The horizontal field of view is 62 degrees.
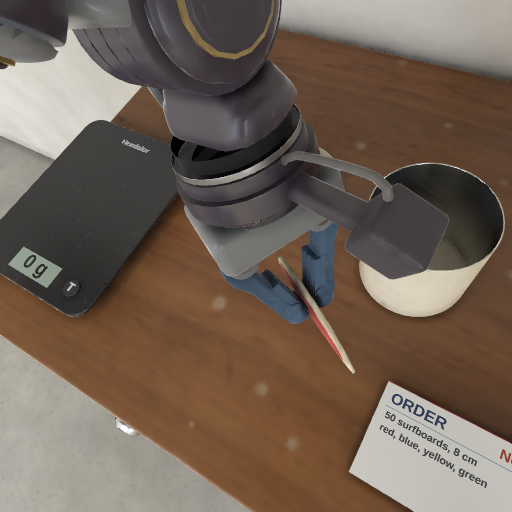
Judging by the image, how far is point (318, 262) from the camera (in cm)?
25.1

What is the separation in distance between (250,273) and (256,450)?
0.19 metres

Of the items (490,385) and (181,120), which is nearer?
(181,120)

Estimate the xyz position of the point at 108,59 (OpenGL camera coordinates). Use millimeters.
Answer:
(-53, 71, -153)

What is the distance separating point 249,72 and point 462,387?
0.31 metres

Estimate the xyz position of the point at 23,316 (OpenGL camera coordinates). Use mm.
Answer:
(-239, -62, -435)

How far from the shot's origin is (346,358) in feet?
0.84

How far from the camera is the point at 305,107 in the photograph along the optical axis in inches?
20.20

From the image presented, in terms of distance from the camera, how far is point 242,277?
23.0 centimetres

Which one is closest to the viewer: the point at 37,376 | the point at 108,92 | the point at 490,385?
the point at 490,385

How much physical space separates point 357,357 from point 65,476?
1.08 meters

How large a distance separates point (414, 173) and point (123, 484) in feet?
3.60

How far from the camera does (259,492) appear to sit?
329 millimetres

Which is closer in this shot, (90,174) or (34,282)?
(34,282)

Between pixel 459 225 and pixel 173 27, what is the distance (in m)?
0.33

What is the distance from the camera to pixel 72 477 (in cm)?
111.4

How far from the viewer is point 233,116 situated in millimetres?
158

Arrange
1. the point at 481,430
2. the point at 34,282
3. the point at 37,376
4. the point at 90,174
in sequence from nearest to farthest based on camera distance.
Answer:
the point at 481,430
the point at 34,282
the point at 90,174
the point at 37,376

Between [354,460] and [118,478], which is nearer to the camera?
[354,460]

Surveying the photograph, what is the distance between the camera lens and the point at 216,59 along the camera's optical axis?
0.14m

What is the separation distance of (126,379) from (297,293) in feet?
0.67

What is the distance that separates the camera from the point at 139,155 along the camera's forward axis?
0.49 metres

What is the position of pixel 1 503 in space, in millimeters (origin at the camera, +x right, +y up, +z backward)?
(-668, -650, -1110)
